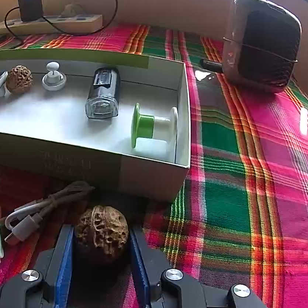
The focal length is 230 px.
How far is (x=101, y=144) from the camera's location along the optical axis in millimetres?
172

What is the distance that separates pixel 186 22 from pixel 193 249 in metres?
0.496

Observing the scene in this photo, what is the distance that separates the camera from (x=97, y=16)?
0.399 meters

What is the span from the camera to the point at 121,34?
1.271 ft

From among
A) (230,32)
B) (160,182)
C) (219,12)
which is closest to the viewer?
(160,182)

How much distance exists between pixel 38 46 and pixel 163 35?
0.246 metres

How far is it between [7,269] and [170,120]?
0.142 meters

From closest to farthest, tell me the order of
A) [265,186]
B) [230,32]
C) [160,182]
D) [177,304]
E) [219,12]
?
[177,304]
[160,182]
[265,186]
[230,32]
[219,12]

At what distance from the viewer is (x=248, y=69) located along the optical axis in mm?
275

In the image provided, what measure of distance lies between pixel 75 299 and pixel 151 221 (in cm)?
6.4

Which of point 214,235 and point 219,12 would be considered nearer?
point 214,235

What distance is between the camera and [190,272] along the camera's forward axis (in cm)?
11.6

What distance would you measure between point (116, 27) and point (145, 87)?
0.898ft

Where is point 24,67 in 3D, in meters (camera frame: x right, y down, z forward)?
(-0.130, -0.095, 0.198)

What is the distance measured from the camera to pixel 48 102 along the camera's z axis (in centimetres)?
20.0

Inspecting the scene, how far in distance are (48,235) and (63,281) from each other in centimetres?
5.1

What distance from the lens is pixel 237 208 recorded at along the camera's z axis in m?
0.154

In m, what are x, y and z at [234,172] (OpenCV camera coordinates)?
(0.066, 0.014, 0.176)

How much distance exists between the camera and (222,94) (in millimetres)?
269

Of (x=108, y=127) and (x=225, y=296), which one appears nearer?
(x=225, y=296)

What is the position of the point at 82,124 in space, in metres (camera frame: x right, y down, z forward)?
(-0.059, -0.026, 0.185)

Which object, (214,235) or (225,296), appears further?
(214,235)

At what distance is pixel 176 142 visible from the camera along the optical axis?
184 mm
